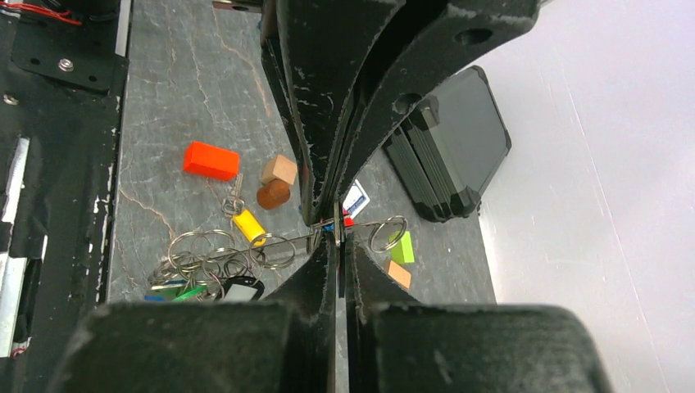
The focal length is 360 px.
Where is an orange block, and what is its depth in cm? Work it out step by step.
Position in the image: (211, 161)
Endpoints: (185, 155), (237, 168)
Apparent span = sqrt((237 - 185)**2 + (168 - 155)**2) = 54 px
Real span ~ 5.3 cm
Distance = focal length * real span / apparent span = 360 * 5.3 / 54 = 35.3 cm
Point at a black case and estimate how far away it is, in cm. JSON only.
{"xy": [447, 146], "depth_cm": 56.4}
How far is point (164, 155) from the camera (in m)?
0.360
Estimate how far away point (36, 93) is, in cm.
29.8
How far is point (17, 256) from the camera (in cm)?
26.4
